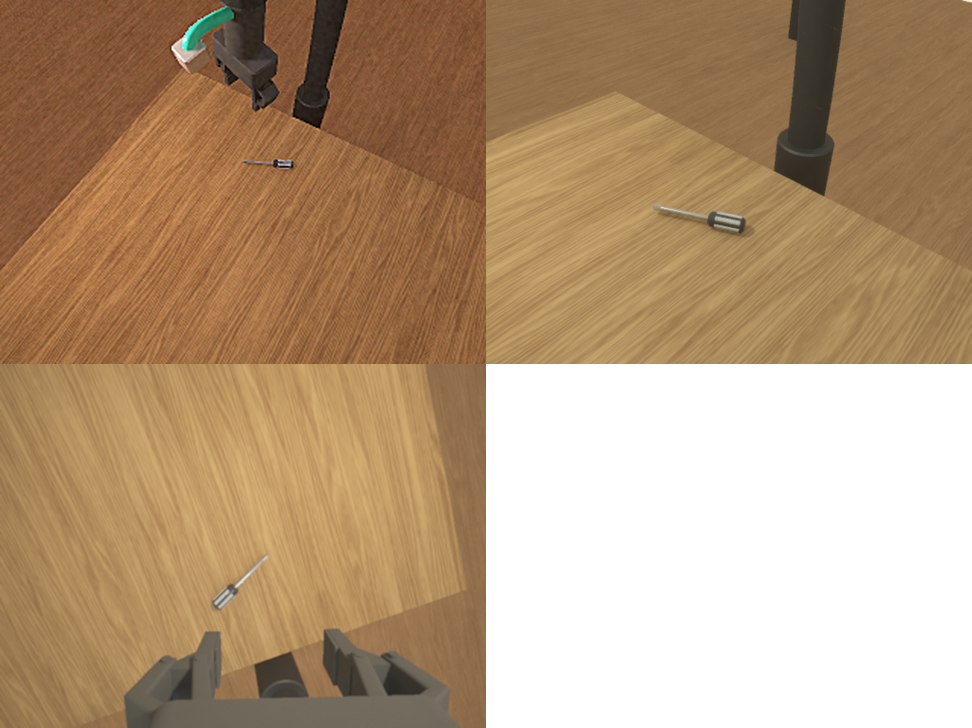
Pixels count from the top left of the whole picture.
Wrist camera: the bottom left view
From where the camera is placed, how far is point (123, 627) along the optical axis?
46.8cm

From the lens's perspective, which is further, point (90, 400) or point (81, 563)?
point (81, 563)

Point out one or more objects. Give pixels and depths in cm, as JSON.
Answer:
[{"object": "screwdriver", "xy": [234, 589], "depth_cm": 44.5}]

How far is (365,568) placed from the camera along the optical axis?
0.47 metres

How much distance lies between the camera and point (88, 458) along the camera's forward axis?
16.21 inches

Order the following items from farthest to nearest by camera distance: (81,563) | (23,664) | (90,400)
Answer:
(23,664) → (81,563) → (90,400)

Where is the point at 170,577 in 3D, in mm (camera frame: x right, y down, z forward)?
(-121, 53, 455)

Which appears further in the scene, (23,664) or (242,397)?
(23,664)

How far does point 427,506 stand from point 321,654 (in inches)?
45.11

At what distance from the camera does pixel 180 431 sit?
412 mm

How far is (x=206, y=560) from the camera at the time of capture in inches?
17.84

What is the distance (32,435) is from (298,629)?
0.52m

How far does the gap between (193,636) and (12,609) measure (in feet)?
0.98

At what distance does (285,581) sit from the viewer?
1.536 ft

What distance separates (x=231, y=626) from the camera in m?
0.48

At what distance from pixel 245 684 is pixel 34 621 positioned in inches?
46.90

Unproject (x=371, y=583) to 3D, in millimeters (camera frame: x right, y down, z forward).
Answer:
(225, 66, 478)

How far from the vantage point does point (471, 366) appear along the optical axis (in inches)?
46.40
